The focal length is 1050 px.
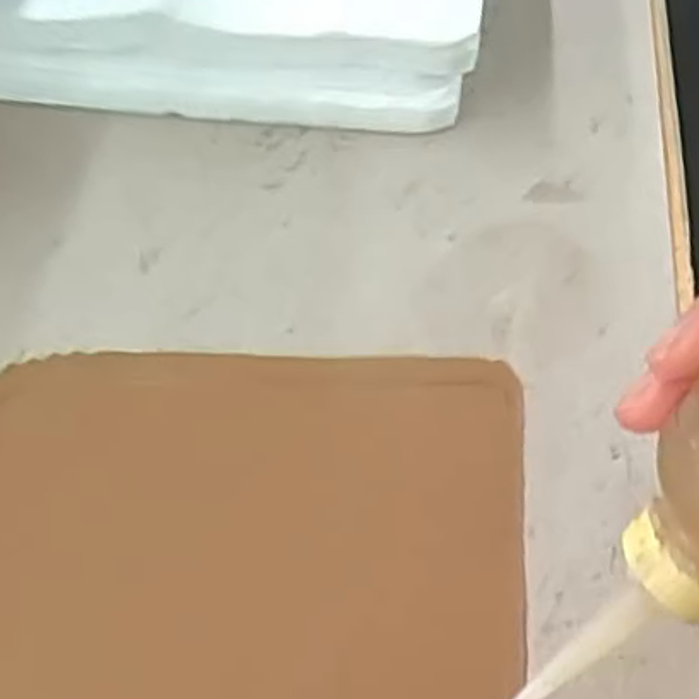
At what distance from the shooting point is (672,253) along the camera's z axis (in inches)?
15.09

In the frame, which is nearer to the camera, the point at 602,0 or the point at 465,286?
the point at 465,286

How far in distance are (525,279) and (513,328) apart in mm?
23

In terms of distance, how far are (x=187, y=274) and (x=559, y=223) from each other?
13.8 centimetres

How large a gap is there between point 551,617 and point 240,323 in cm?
15.0

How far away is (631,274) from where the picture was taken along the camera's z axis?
37.6cm

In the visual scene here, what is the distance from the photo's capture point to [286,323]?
37.3cm

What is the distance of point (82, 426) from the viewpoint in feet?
1.15

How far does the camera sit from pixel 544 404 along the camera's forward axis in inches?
13.56

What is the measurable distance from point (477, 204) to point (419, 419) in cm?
10.4

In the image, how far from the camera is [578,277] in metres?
0.38

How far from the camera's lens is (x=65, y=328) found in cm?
38.0

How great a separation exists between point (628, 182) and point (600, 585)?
0.18 metres

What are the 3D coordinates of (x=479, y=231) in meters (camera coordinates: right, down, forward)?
(0.049, -0.044, 0.397)

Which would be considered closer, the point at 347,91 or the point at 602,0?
the point at 347,91

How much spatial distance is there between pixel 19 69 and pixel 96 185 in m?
0.06

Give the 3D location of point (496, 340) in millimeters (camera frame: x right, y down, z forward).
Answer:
(51, -3, 364)

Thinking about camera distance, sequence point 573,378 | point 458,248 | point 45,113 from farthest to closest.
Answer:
point 45,113
point 458,248
point 573,378

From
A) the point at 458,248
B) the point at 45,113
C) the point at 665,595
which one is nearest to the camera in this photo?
the point at 665,595

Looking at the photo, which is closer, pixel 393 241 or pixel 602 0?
pixel 393 241

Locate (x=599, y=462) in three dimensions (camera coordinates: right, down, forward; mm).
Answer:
(80, 36, 329)

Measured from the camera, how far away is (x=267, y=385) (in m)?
0.36

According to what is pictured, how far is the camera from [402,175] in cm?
42.1
